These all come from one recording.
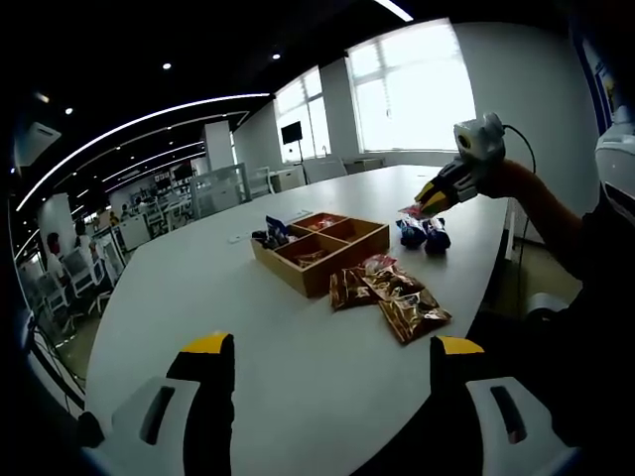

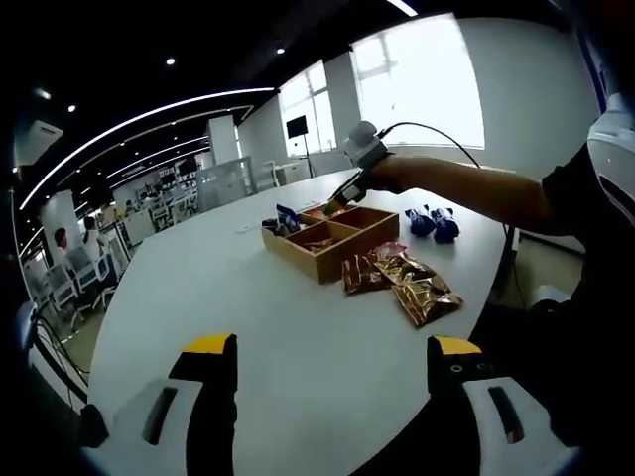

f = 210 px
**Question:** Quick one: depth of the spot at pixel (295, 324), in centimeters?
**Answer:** 23.3 cm

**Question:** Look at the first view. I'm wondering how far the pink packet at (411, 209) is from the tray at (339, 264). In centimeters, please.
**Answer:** 14.4 cm

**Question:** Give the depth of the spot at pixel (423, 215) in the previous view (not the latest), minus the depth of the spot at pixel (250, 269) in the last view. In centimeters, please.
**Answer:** -6.2 cm

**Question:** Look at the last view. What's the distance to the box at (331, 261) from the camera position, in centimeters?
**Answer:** 30.2 cm

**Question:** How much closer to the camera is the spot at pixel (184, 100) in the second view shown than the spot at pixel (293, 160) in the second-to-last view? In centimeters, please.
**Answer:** 164.8 cm

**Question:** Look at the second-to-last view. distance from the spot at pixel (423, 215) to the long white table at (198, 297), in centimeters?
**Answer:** 41.9 cm

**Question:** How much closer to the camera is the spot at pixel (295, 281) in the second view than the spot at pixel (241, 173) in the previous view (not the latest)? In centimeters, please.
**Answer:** 102.2 cm

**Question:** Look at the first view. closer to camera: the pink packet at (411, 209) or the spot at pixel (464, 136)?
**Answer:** The spot at pixel (464, 136)

